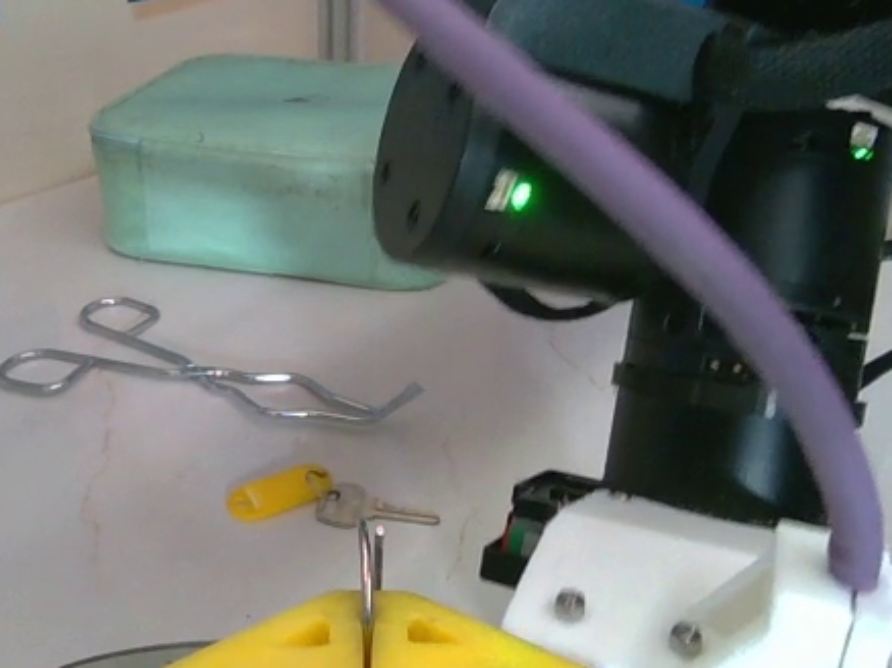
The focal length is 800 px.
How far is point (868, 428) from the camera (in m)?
0.411
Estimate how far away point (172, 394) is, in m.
0.424
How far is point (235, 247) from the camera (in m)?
0.532
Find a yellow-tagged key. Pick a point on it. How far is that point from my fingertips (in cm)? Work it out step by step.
Where the fingertips would meet: pixel (370, 634), depth ≈ 9.4 cm
Yellow-tagged key: pixel (282, 491), depth ≈ 35.9 cm
Ahead = object depth - fingertip depth = 35.9 - 9.4 = 26.5 cm
Right of the fingertips ≈ -3.5 cm
Down from the fingertips ≈ 3.4 cm
Distance = √(ahead² + right² + down²) = √(26.5² + (-3.5)² + 3.4²) = 26.9 cm
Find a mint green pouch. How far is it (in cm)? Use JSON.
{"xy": [237, 159], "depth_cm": 50.5}
